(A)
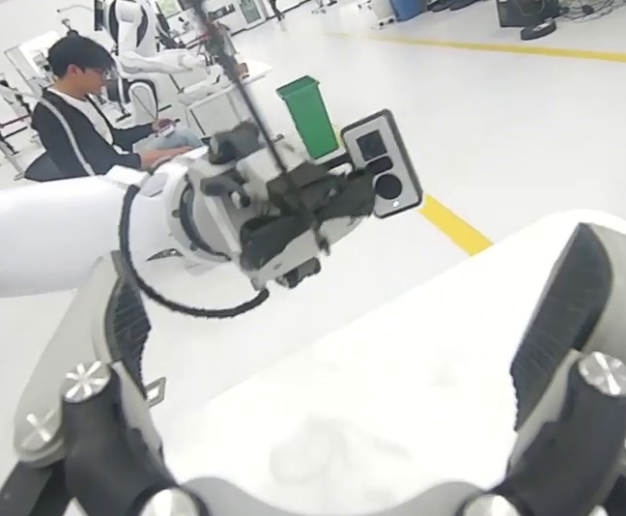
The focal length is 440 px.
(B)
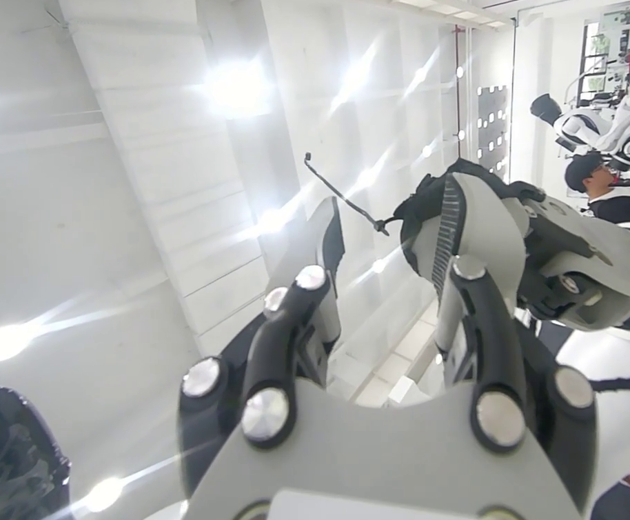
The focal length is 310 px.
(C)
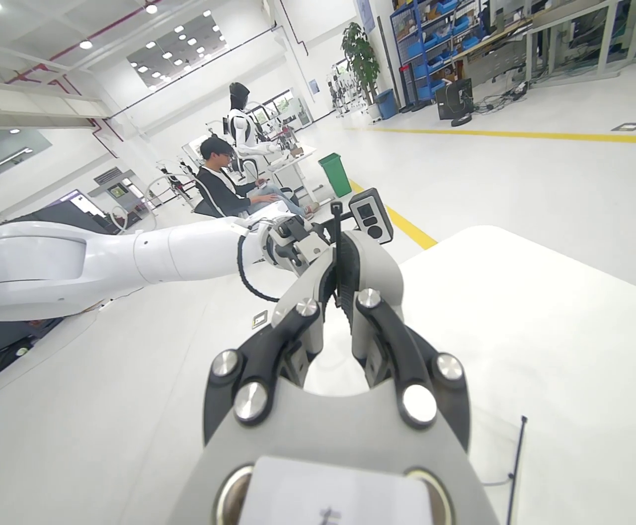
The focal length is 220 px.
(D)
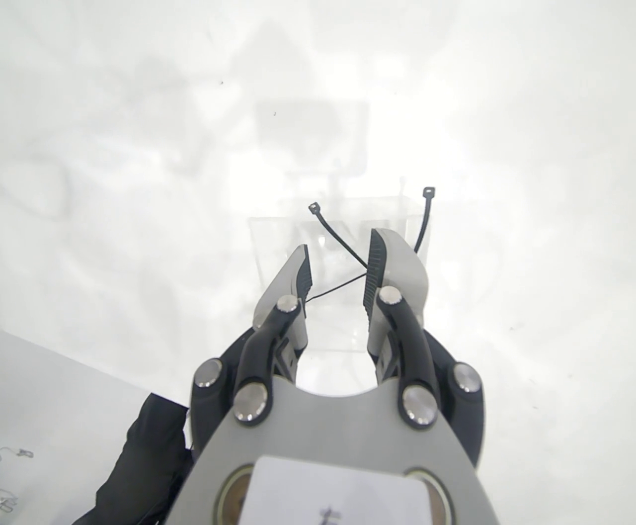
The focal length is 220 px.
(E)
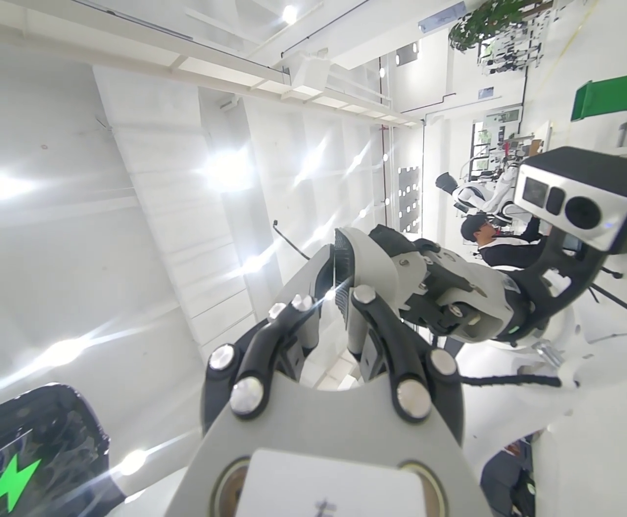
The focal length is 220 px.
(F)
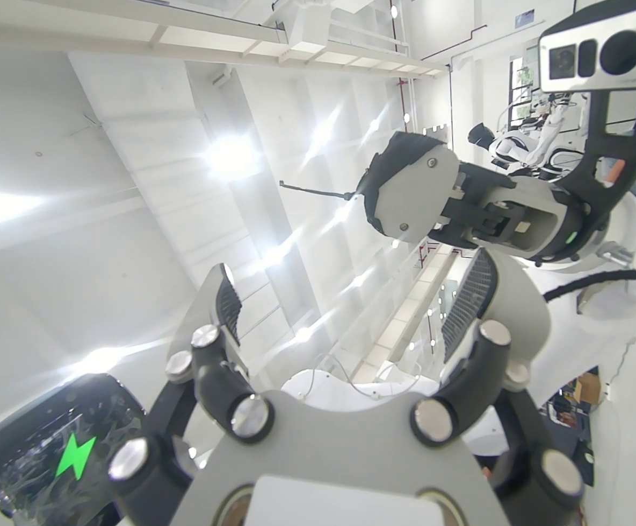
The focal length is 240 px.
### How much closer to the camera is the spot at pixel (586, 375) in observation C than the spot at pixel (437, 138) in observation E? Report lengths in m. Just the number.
5.70

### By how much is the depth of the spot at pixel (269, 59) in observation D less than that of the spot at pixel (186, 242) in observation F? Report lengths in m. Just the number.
2.62

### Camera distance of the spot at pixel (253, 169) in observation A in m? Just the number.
0.20

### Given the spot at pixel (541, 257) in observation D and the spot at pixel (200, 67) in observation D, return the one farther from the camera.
spot at pixel (541, 257) in observation D

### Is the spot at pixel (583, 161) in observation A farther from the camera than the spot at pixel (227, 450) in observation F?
Yes.

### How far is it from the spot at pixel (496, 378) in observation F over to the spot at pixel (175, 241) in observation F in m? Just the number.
3.01

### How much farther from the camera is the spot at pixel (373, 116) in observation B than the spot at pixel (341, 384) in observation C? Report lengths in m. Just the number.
4.27

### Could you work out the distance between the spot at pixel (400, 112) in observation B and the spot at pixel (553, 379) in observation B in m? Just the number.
5.79

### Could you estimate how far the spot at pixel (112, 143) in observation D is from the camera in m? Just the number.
0.15

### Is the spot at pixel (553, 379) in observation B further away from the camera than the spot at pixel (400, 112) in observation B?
No.

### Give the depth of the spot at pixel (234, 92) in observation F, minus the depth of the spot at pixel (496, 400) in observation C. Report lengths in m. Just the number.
2.87

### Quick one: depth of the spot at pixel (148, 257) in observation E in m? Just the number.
2.76

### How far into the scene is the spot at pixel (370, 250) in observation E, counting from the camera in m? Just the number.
0.11

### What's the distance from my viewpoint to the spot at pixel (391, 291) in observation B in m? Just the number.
6.04

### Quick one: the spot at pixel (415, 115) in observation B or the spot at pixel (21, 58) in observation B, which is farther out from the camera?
spot at pixel (415, 115) in observation B

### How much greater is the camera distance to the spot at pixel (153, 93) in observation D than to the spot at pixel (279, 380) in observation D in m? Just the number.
0.07

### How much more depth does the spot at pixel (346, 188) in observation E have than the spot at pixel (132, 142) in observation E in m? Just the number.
3.41

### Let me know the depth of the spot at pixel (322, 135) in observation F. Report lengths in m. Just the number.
4.18

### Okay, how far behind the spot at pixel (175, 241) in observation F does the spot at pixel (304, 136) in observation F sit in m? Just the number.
1.31

